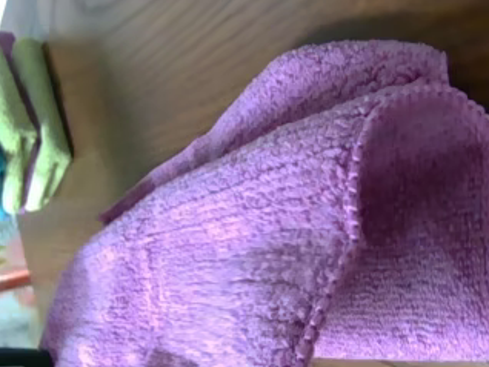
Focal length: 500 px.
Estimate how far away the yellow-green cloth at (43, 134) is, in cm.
49.0
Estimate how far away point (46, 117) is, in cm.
45.2
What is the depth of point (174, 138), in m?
0.28
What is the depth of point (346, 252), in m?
0.11
